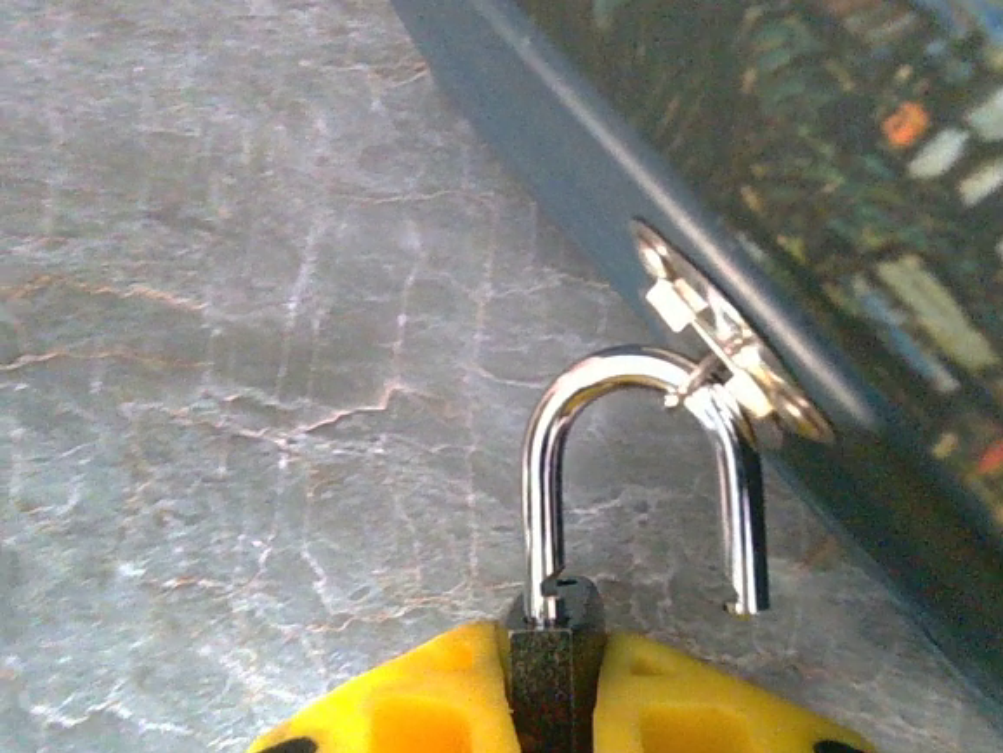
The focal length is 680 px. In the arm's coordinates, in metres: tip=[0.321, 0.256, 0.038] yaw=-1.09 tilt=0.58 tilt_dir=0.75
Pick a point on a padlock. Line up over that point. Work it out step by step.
Padlock: at (552, 523)
Spot straight below the gripper: (586, 631)
Offset right in the image ~ 0.002 m
Offset up in the image ~ 0.021 m
Image right, in the arm's axes = (cos(yaw), sin(yaw)) = (cos(-1.09), sin(-1.09)) = (0.462, -0.887)
Image up, in the arm's axes = (-sin(yaw), cos(yaw)) = (0.887, 0.462)
Move = offset right * image right + offset up * image up = 0.002 * (0.462, -0.887) + 0.021 * (0.887, 0.462) = (0.020, 0.008) m
Target = tip + move = (0.321, 0.256) + (0.020, 0.008) = (0.341, 0.264) m
Length of the move = sqrt(0.020**2 + 0.008**2) = 0.022 m
Lined up already (within 0.02 m)? 0.022 >= 0.02, so no
